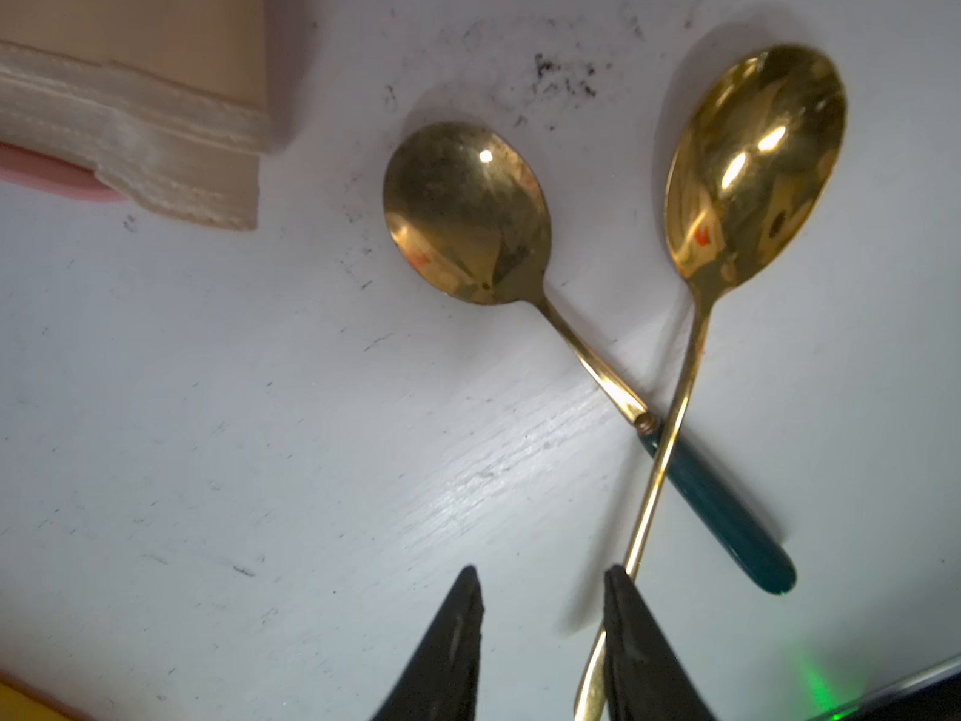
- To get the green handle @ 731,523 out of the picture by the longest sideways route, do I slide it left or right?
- left
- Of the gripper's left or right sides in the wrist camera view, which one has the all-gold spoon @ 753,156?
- right
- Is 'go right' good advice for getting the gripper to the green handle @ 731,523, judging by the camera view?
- yes
